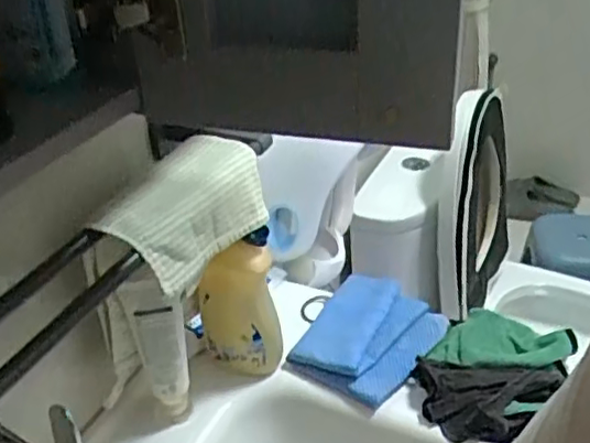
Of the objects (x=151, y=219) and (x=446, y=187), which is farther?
(x=446, y=187)

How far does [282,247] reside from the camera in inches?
34.59

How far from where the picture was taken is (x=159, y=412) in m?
0.68

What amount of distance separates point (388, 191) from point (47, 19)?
0.92 m

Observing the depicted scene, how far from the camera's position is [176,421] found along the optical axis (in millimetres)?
691

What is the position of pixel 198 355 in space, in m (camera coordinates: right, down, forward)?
(-0.106, 0.147, 0.756)

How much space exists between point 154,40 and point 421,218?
768 millimetres

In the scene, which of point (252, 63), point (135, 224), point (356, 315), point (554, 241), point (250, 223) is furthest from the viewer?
point (554, 241)

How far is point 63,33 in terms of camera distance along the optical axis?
434 millimetres

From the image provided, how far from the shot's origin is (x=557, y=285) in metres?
1.39

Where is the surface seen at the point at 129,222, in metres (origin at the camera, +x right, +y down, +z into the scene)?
(-0.130, 0.000, 0.536)

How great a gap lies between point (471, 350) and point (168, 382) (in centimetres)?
31.2

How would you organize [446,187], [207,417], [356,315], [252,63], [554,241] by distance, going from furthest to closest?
1. [554,241]
2. [446,187]
3. [356,315]
4. [207,417]
5. [252,63]

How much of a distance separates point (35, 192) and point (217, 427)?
303mm

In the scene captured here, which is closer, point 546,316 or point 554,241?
point 546,316

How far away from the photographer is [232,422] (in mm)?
708

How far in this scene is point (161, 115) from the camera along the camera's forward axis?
0.56 metres

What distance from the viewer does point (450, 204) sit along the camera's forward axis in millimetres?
1115

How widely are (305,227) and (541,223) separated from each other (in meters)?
0.94

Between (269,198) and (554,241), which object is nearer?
(269,198)

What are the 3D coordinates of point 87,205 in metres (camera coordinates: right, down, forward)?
(-0.184, -0.014, 0.606)

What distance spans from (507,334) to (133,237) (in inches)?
16.90

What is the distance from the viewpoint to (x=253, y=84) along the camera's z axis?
51.8 centimetres
